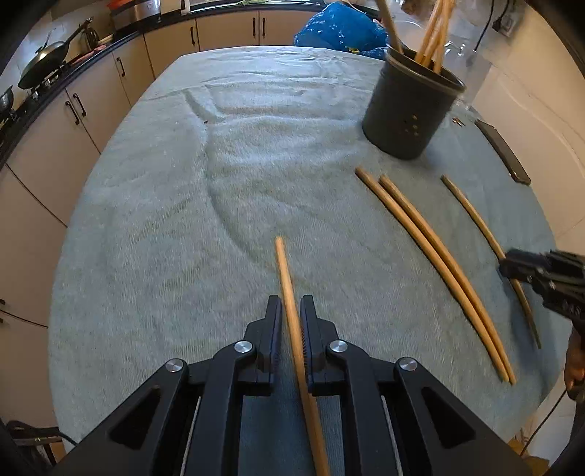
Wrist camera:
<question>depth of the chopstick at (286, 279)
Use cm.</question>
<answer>Estimated at 13.3 cm.</answer>
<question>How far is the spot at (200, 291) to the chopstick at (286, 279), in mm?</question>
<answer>Around 54 mm, point to point.</answer>
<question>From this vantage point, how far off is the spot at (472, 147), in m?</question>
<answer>The spot at (472, 147) sits about 0.249 m away.</answer>
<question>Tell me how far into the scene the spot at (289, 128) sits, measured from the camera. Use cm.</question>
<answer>That's 20.4 cm.</answer>
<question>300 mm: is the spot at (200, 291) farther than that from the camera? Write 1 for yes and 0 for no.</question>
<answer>0</answer>
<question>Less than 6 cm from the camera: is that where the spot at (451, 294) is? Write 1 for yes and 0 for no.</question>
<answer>0</answer>
